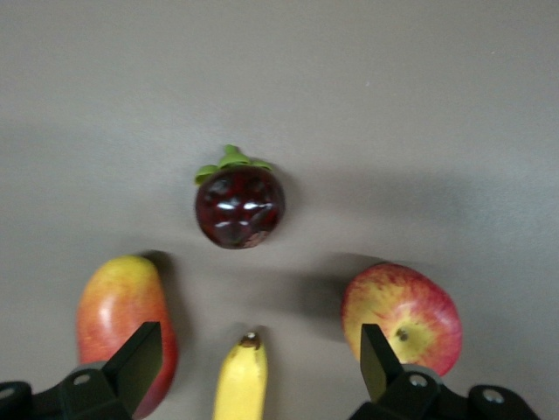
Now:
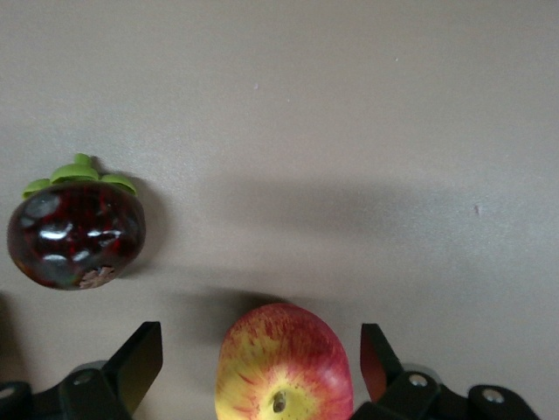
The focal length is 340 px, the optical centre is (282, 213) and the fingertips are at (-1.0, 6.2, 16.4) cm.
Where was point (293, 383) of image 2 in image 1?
[414, 320]
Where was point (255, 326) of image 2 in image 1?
[379, 278]
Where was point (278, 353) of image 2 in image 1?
[403, 296]
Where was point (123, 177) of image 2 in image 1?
[264, 162]
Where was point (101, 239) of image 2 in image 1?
[259, 210]
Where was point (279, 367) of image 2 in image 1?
[405, 307]
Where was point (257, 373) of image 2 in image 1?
[387, 310]
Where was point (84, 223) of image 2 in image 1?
[247, 198]
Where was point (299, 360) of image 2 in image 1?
[420, 302]
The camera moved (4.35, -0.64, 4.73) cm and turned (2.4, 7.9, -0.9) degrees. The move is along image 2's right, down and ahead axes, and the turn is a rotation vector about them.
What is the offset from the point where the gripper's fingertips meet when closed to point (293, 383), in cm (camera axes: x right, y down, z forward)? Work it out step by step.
Same point in image 1: (414, 320)
Lens distortion: small
Corrected for the turn = (414, 320) rotated by (-2.4, -7.9, 0.9) degrees = (362, 333)
Parallax in x = 362 − 293 = 69 px
Pixels from centre = 362 − 282 = 80 px
Depth = (focal length × move right − pixels from centre × move ahead) ÷ parallax = (340 × 4.35 − 80 × 4.73) ÷ 69 = (1479 − 378.4) ÷ 69 = 1100.6 ÷ 69 = 16.0 cm
Right of the camera = (x − centre x) × depth ÷ focal length = (293 − 282) × 16.0 ÷ 340 = 0.5 cm
Down from the camera = (y − centre y) × depth ÷ focal length = (383 − 213) × 16.0 ÷ 340 = 8.0 cm
Offset = (right, down, depth) − fingertips = (0.5, 8.0, 16.0) − (-1.0, 6.2, 16.4) = (1.5, 1.8, -0.4) cm
If I closed now, would that point be between the fingertips? maybe
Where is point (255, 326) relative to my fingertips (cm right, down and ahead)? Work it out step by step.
Same point in image 1: (379, 278)
Lens distortion: small
Corrected for the turn = (379, 278) rotated by (-2.4, -7.9, 0.9) degrees = (329, 292)
Parallax in x = 329 − 255 = 74 px
Pixels from centre = 329 − 282 = 47 px
Depth = (focal length × move right − pixels from centre × move ahead) ÷ parallax = (340 × 4.35 − 47 × 4.73) ÷ 74 = (1479 − 222.31) ÷ 74 = 1256.69 ÷ 74 = 17.0 cm
Right of the camera = (x − centre x) × depth ÷ focal length = (255 − 282) × 17.0 ÷ 340 = -1.4 cm
Down from the camera = (y − centre y) × depth ÷ focal length = (326 − 213) × 17.0 ÷ 340 = 5.7 cm
Offset = (right, down, depth) − fingertips = (-1.4, 5.7, 17.0) − (-1.0, 6.2, 16.4) = (-0.4, -0.5, 0.6) cm
If I closed now, would that point be between the fingertips? maybe
